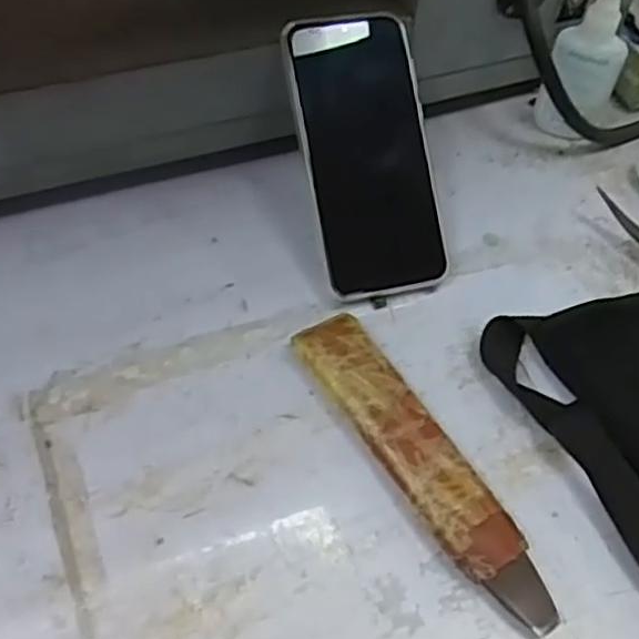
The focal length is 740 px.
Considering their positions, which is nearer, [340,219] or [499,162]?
[340,219]

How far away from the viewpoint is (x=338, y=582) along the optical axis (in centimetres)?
34.3

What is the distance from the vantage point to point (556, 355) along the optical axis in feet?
1.34

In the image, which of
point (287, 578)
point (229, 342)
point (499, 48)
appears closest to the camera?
point (287, 578)

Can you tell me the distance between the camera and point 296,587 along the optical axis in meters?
0.34

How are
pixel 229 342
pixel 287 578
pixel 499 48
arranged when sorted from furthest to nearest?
1. pixel 499 48
2. pixel 229 342
3. pixel 287 578

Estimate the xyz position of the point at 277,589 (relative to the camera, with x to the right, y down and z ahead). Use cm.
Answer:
(-1.9, 12.4, 34.0)

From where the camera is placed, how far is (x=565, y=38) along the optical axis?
489mm

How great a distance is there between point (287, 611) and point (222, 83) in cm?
28.7

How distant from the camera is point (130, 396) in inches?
15.57

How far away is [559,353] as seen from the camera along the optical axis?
1.337 ft

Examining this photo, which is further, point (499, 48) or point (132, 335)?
point (499, 48)

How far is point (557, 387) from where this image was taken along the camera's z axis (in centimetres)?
40.6

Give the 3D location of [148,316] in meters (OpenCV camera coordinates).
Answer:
(-0.098, -0.002, 0.428)

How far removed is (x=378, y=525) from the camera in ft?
1.18

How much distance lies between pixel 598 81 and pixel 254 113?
0.778 ft

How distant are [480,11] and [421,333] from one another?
8.56 inches

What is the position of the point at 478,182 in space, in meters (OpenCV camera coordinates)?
(0.109, -0.094, 0.502)

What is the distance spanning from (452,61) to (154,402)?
0.972ft

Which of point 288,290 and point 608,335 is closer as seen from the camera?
point 608,335

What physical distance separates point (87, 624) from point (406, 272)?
25.0 cm

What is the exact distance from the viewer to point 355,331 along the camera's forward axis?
0.41 metres

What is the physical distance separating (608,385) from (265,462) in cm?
18.2
